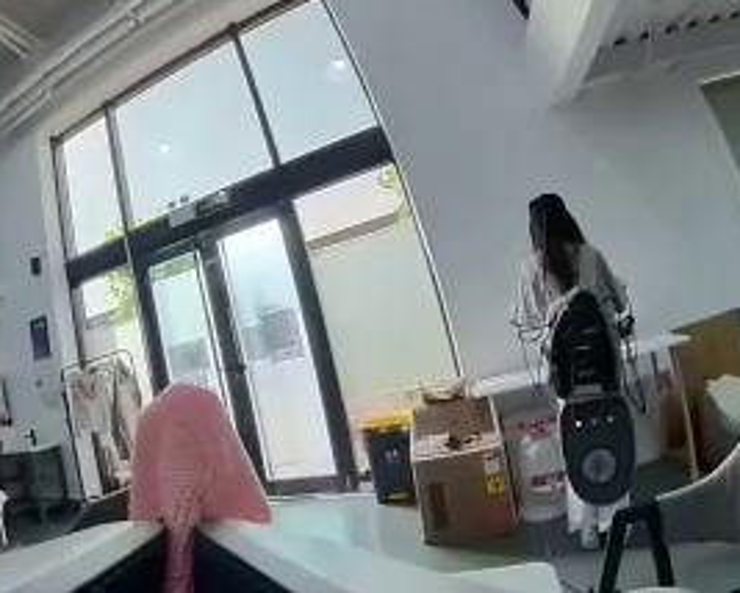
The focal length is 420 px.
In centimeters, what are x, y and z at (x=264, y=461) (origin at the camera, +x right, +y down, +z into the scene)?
(-76.8, 132.0, 316.8)

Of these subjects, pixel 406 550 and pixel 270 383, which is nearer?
pixel 406 550

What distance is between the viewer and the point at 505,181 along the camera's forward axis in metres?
2.877

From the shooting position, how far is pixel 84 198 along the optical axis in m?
3.669

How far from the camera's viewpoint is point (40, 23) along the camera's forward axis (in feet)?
10.659

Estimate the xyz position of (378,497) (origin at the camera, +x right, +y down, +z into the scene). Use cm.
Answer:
(11.9, 131.2, 273.6)

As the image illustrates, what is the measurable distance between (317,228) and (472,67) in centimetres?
160.8

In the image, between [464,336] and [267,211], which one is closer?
[464,336]

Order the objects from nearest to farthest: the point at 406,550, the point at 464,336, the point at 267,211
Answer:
the point at 406,550, the point at 464,336, the point at 267,211

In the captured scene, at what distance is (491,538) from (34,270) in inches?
173.09

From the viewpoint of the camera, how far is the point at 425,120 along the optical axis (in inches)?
118.00

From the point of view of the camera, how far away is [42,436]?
306.0cm

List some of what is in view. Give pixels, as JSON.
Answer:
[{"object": "pink cloth", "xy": [173, 588]}]

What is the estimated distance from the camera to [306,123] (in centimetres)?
336.8

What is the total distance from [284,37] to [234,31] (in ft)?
1.684

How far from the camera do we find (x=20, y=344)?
3224 millimetres

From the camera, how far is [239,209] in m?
3.362

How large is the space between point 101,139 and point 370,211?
2976 mm
